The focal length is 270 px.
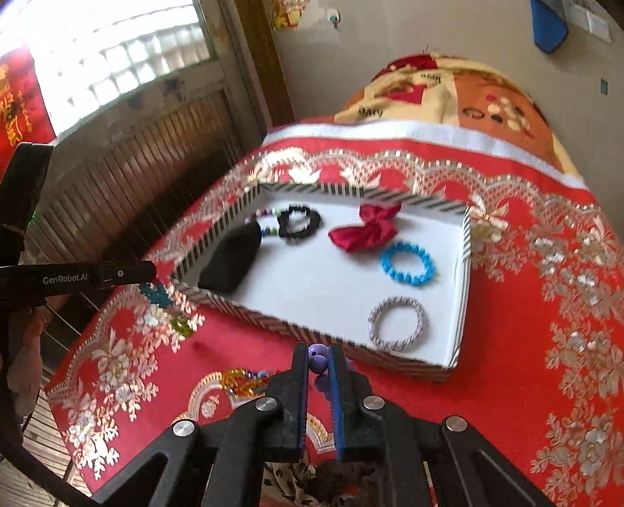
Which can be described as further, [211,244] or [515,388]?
[211,244]

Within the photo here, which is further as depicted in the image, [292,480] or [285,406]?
[292,480]

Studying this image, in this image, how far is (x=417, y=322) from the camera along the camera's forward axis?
0.234m

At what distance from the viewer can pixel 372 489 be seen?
123 millimetres

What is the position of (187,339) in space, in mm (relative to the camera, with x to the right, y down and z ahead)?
(-148, 98, 276)

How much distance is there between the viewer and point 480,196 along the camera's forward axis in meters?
0.351

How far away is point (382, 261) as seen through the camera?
0.295 metres

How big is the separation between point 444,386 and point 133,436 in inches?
12.76

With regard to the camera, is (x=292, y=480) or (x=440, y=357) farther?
(x=440, y=357)

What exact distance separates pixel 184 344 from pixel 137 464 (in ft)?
0.860

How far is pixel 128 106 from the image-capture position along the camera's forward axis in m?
0.414

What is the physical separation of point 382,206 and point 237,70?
662 millimetres

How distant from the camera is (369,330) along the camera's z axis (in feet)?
0.769

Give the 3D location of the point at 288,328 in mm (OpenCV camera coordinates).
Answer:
(-21, 67, 231)

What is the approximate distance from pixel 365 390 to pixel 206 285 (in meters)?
0.260

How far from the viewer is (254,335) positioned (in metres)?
0.264

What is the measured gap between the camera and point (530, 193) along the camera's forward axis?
0.316 metres

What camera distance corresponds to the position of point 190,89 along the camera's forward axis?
1.776ft

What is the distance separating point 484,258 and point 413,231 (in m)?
0.101

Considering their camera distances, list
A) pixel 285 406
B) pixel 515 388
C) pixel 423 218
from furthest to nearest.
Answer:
pixel 423 218
pixel 515 388
pixel 285 406

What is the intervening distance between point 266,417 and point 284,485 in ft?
0.447

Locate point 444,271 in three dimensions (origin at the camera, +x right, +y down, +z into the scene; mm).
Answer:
(149, 17, 274)

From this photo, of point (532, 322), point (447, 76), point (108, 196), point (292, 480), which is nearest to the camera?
point (292, 480)
